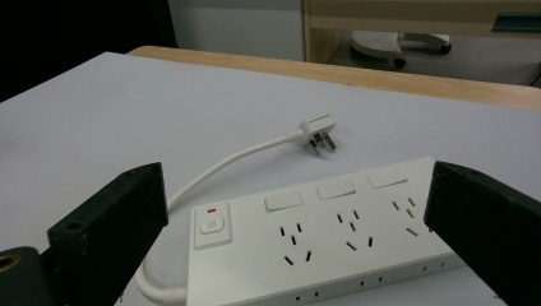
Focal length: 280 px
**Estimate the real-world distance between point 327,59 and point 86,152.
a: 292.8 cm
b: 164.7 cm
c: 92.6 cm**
b

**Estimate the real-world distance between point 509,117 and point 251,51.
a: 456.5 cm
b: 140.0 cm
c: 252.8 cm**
b

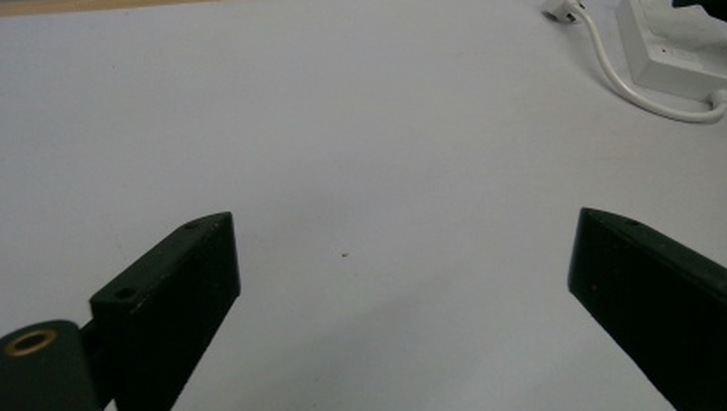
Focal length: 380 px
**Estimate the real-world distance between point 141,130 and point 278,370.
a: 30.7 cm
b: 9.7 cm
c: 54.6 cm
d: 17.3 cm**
d

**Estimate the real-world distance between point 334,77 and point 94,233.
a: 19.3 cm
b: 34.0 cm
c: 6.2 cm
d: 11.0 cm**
a

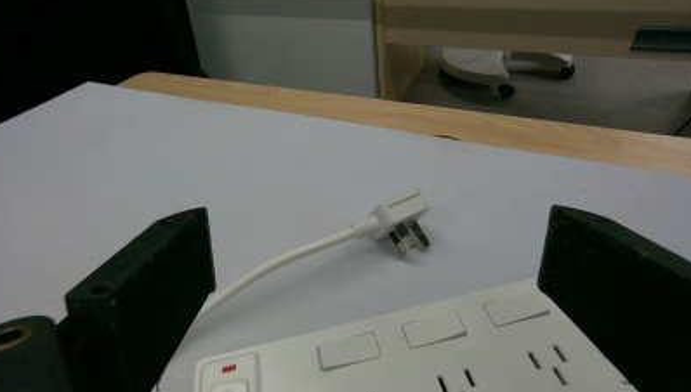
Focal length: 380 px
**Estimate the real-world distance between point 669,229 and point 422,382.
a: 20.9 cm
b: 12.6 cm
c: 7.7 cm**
a

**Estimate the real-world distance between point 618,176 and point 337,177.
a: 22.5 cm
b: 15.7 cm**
a

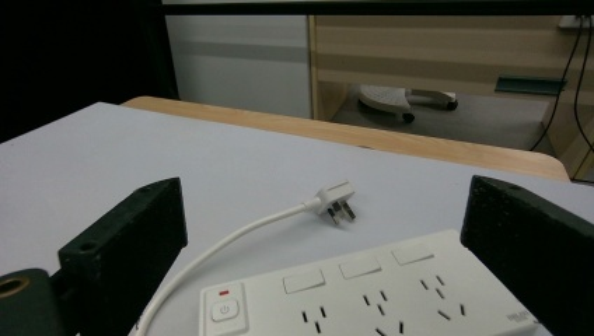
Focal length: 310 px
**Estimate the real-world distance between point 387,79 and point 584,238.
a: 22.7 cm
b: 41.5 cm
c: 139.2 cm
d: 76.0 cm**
c

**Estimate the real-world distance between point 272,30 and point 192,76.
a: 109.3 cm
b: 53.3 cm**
b

